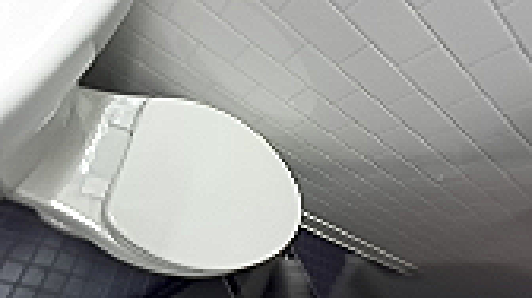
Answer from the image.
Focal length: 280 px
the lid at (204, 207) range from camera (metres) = 0.59
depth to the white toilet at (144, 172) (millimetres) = 550
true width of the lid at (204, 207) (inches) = 17
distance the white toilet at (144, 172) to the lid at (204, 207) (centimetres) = 14
